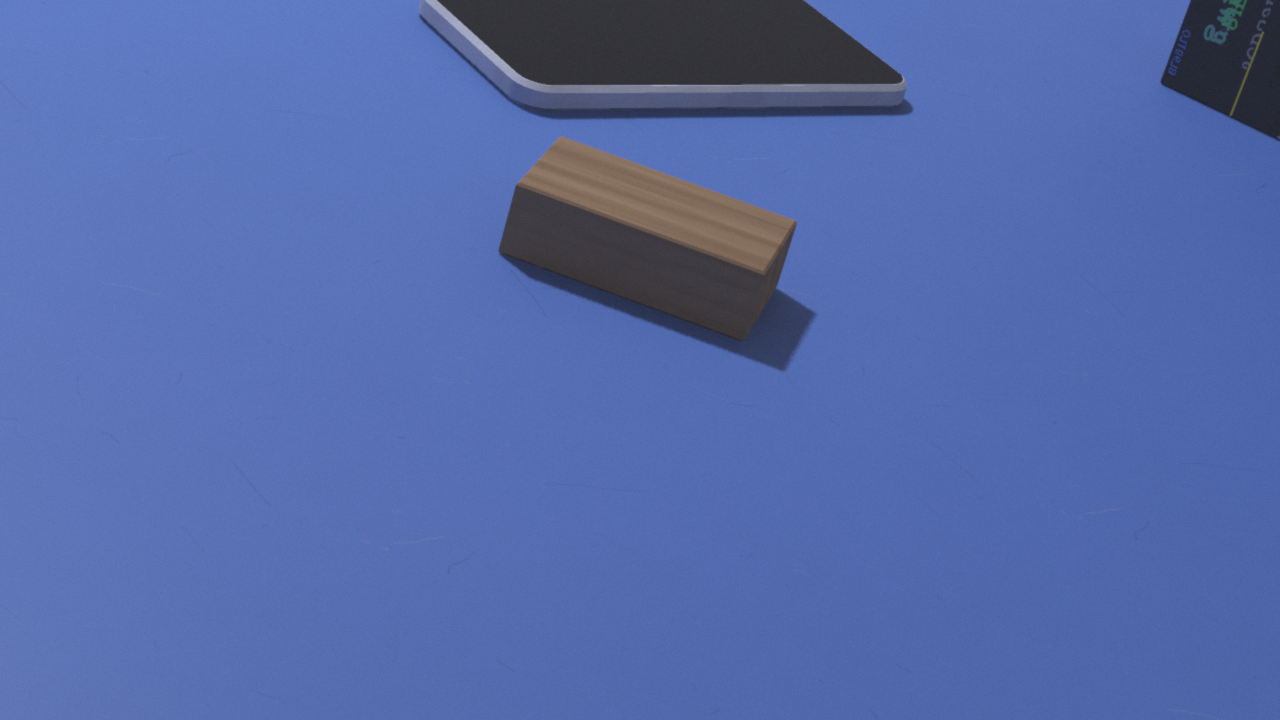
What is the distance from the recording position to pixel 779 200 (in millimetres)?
817

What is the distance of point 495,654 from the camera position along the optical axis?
0.58 meters

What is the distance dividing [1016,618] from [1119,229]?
0.25m

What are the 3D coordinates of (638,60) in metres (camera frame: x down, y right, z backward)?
(-0.090, 0.000, -0.861)

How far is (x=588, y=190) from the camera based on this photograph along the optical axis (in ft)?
2.42

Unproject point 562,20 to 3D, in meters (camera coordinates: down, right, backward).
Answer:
(-0.103, -0.024, -0.873)

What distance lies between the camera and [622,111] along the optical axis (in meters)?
0.84

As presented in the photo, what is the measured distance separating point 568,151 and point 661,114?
10.0cm

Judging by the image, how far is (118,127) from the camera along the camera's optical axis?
746 millimetres

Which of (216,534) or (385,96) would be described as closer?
(216,534)

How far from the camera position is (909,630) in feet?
2.06

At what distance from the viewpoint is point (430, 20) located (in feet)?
2.82

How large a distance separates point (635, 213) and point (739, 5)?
8.33 inches

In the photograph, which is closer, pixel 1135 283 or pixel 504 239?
pixel 504 239

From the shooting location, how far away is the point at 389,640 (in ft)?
1.88

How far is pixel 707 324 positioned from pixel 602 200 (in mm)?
42

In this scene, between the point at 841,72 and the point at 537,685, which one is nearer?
the point at 537,685
